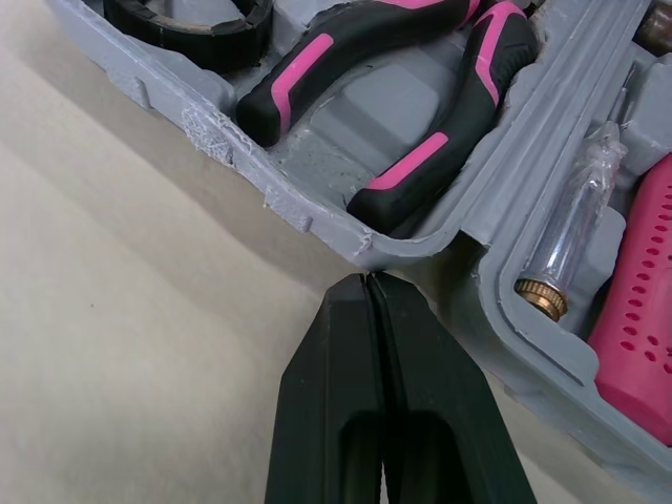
What's the camera's distance to the surface at <103, 352>? Answer in a sentence.
Answer:
From where the picture was taken, the surface at <103, 352> is about 3.4 inches away.
What's the camera's distance to the surface at <200, 443>? Answer in a sentence.
Answer:
From where the picture was taken, the surface at <200, 443> is about 3.3 inches away.
What's the camera's distance to the surface at <544, 300>? Answer in a sentence.
Answer:
From where the picture was taken, the surface at <544, 300> is about 3.6 inches away.
What's the camera's distance to the surface at <214, 457>? Answer in a sentence.
Answer:
From where the picture was taken, the surface at <214, 457> is about 3.2 inches away.
What's the camera's distance to the surface at <322, 288>? Answer in a sentence.
Answer:
From where the picture was taken, the surface at <322, 288> is about 4.0 inches away.
What's the camera's distance to the surface at <124, 117>? Answer in a sentence.
Answer:
From where the picture was taken, the surface at <124, 117> is about 4.3 inches away.
